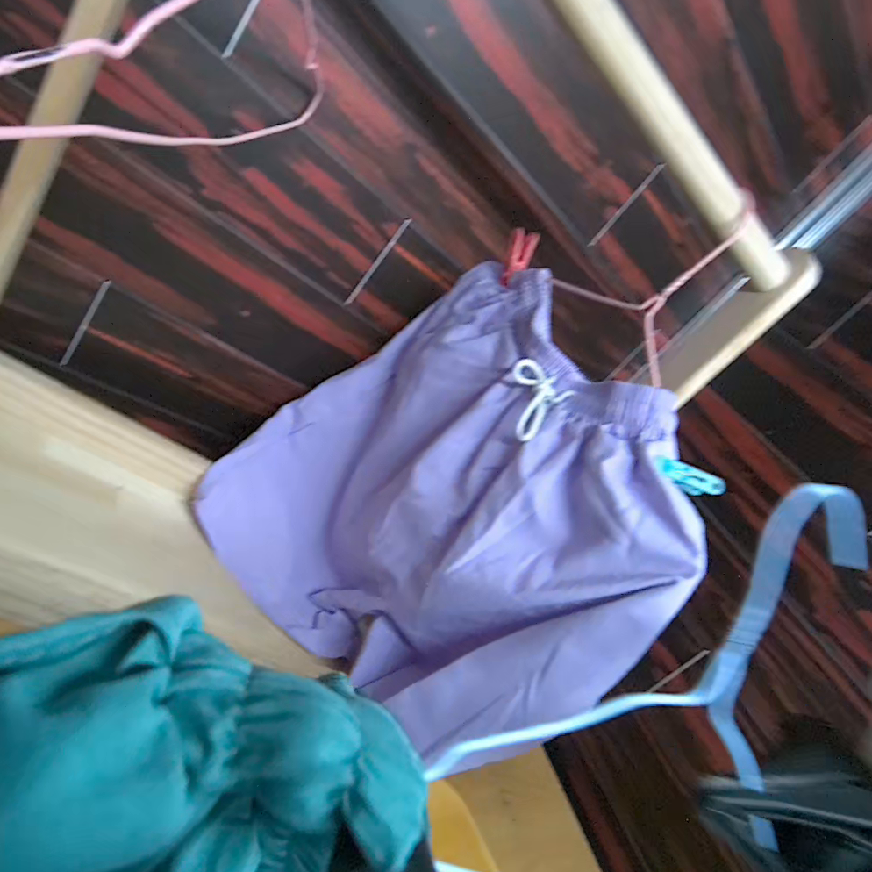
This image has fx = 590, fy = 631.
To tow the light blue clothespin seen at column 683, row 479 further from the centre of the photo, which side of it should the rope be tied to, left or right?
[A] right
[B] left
[A] right
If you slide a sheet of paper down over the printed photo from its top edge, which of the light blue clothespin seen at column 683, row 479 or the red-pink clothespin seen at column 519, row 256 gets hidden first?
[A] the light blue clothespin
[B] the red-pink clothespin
[B] the red-pink clothespin
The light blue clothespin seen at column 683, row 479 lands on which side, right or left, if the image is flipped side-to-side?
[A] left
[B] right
[A] left
